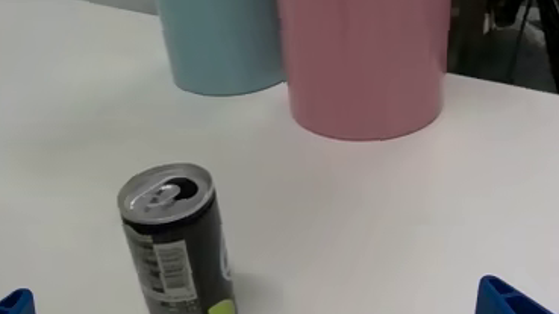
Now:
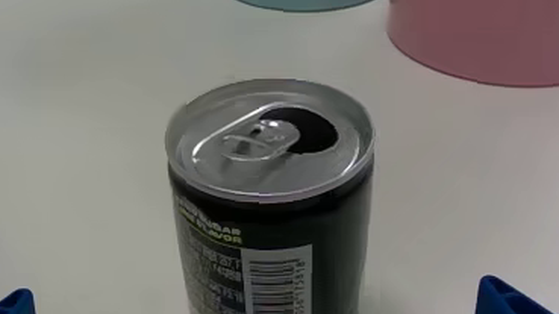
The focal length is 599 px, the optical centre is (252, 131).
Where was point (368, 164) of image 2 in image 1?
[210, 202]
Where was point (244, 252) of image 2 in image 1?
[155, 246]
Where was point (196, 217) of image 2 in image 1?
[133, 233]
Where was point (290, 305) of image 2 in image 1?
[180, 271]
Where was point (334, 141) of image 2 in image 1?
[196, 192]
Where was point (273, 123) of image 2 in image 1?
[168, 186]
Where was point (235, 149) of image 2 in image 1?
[150, 201]
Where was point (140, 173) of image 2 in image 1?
[116, 220]
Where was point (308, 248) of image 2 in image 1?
[183, 242]
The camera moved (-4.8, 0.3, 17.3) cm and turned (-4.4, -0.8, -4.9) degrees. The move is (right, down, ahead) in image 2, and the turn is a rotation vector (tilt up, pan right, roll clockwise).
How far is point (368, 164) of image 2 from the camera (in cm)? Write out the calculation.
Match in image 1: (210, 202)
Lens distortion: small
With the camera's turn undone = (210, 202) rotated by (4.4, 0.8, 4.9) degrees = (215, 152)
Parallax in x = 215 − 368 = -153 px
Pixels from centre = 215 − 252 = -37 px
Depth = (focal length × move right − pixels from centre × move ahead) / parallax = (599 × (-4.8) − (-37) × 17.3) / (-153) = (-2875.2 − (-640.1)) / (-153) = -2235.1 / (-153) = 14.6 cm
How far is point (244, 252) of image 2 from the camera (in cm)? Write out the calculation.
Match in image 1: (155, 246)
Lens distortion: small
With the camera's turn undone = (155, 246) rotated by (4.4, 0.8, 4.9) degrees = (157, 191)
Parallax in x = 157 − 244 = -87 px
Pixels from centre = 157 − 252 = -95 px
Depth = (focal length × move right − pixels from centre × move ahead) / parallax = (599 × (-4.8) − (-95) × 17.3) / (-87) = (-2875.2 − (-1643.5)) / (-87) = -1231.7 / (-87) = 14.2 cm
